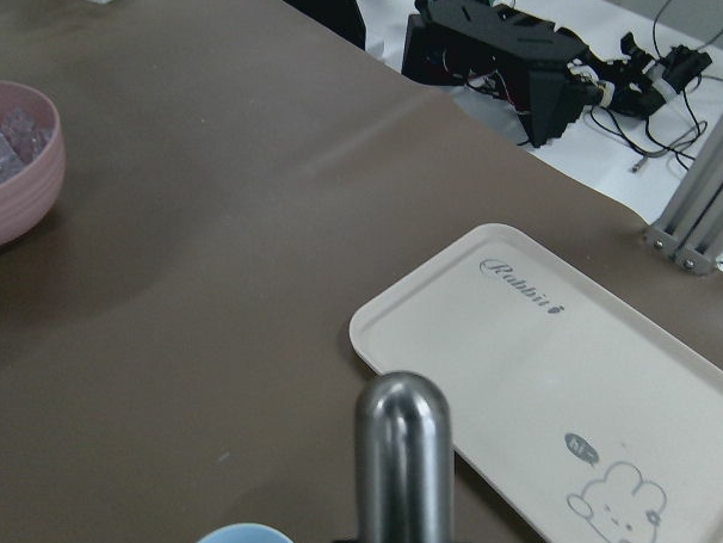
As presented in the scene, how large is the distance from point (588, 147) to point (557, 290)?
1.371ft

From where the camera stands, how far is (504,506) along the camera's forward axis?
15.66 inches

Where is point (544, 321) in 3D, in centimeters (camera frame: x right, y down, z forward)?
(16.7, 4.6, 50.5)

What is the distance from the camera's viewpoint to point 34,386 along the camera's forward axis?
44.3 centimetres

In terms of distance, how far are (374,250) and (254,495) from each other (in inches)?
10.22

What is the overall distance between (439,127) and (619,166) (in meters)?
0.313

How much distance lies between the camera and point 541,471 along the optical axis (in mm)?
414

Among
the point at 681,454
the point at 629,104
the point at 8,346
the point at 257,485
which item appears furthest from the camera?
the point at 629,104

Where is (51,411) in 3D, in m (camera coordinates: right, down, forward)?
(-0.243, 0.110, 0.429)

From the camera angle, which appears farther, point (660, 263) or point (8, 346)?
point (660, 263)

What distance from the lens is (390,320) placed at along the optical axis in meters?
0.499

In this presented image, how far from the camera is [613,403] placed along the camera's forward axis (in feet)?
1.489

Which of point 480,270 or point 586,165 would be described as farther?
point 586,165

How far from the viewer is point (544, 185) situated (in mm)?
632

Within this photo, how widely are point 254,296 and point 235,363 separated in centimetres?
7.2

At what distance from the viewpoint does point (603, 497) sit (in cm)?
40.4

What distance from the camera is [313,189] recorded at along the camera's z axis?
612mm

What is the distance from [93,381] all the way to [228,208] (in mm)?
224

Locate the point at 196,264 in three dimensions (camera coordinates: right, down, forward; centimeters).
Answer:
(-16.1, -0.7, 53.5)

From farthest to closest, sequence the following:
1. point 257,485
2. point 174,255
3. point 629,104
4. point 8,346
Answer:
1. point 629,104
2. point 174,255
3. point 8,346
4. point 257,485

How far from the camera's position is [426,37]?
2.859 feet

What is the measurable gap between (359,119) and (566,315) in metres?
0.357

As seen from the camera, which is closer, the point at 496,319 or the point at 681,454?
the point at 681,454
